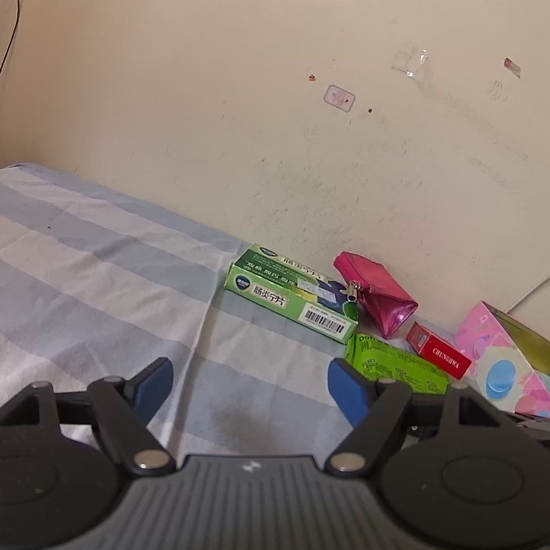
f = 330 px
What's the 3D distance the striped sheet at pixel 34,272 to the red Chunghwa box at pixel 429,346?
roughly 35.9 cm
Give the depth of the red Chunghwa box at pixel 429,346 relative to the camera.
roughly 28.3 cm
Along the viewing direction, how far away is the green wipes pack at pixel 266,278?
roughly 29.9 cm
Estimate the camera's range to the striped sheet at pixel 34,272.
roughly 22.7 cm
